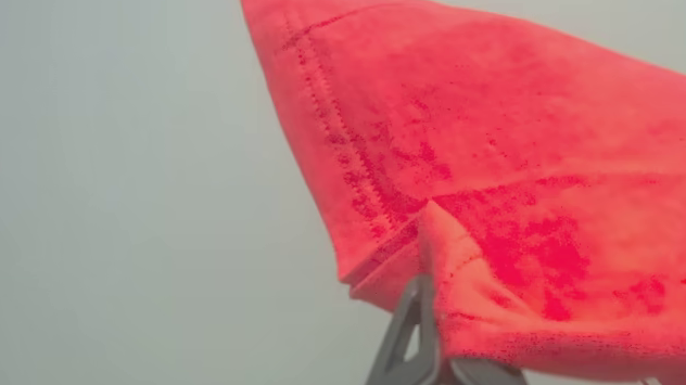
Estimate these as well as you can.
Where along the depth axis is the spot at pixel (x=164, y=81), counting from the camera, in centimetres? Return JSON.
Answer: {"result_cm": 43.9}
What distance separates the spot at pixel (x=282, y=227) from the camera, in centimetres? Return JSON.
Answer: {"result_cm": 49.4}
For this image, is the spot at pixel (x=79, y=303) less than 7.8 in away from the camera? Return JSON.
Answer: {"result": false}
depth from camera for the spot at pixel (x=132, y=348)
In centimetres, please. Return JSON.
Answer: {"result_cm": 48.6}
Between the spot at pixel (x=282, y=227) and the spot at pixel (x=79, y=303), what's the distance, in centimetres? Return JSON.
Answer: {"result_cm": 17.2}
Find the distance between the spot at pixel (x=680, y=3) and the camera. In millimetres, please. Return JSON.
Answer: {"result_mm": 472}
